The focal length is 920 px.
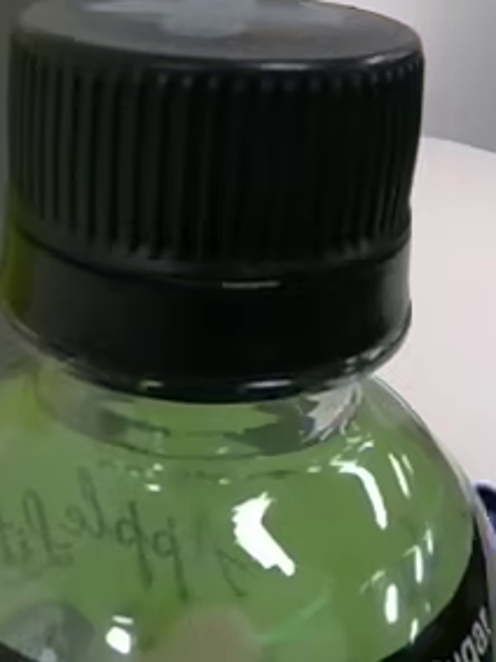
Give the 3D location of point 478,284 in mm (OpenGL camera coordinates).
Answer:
(128, 27, -522)

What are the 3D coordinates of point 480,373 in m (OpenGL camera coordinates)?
(0.108, -0.019, -0.441)

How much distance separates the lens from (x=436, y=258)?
55.0cm

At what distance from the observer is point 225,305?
3.64 inches

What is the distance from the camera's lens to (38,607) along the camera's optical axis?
9.9 centimetres

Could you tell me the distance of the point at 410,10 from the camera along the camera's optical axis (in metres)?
0.720

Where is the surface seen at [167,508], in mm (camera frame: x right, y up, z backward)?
(-9, -19, -100)

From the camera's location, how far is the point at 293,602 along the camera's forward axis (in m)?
0.099

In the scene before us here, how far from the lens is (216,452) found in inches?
4.04

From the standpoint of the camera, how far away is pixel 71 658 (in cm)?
9.6

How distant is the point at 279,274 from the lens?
0.303 ft

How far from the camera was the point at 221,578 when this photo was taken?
0.098 m
